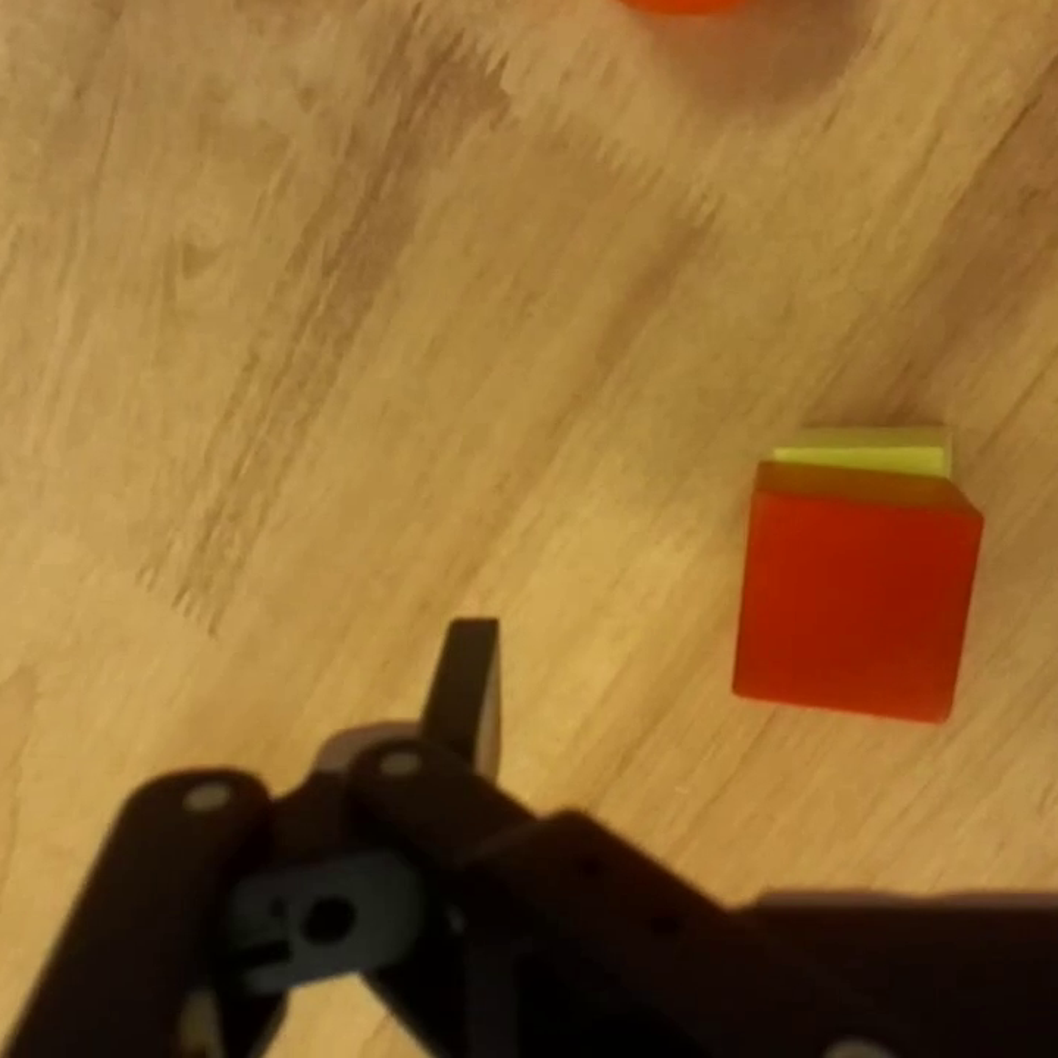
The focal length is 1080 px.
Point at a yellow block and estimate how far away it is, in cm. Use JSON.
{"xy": [904, 450], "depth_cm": 18.0}
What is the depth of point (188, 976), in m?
0.085
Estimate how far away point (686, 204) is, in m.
0.202
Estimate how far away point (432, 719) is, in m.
0.126
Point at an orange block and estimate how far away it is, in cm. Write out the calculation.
Location: (864, 534)
Opposite edges: (746, 577), (969, 604)
Apparent size = sqrt((969 - 746)^2 + (604 - 577)^2) = 225 px
Actual size ≈ 3.2 cm
Distance = focal length * actual size / apparent size = 1080 * 3.2 / 225 = 15.4 cm
